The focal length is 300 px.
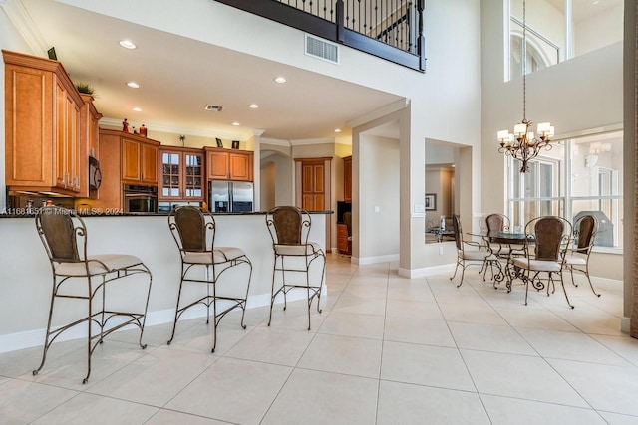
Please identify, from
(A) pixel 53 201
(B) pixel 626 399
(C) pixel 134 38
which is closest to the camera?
(B) pixel 626 399

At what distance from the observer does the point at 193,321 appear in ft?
9.44

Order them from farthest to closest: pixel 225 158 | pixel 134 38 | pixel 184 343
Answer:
pixel 225 158 > pixel 134 38 > pixel 184 343

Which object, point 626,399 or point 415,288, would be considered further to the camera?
point 415,288

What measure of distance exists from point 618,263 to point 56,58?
7592 millimetres

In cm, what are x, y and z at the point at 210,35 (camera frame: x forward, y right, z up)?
(295, -108, 177)

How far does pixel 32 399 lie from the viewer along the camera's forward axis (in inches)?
66.3

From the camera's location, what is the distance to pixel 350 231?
6.93 metres

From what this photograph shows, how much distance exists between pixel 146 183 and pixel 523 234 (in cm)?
628

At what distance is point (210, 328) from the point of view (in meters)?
2.71

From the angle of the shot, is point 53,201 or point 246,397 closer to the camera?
point 246,397

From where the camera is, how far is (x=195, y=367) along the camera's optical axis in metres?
2.03

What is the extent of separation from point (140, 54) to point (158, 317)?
8.99 feet

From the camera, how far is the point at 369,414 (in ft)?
5.13

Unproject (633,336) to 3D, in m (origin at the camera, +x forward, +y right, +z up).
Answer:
(2.48, 2.65, -1.05)

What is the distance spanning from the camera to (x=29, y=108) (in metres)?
2.49

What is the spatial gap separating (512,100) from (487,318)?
14.3ft

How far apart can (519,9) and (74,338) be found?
8353mm

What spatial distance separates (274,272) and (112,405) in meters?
1.72

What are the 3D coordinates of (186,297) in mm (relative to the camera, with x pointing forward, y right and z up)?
(2951, -1321, -847)

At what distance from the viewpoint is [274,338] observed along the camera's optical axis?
2490 mm

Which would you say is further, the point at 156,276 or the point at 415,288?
the point at 415,288

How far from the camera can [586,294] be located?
3.82 m
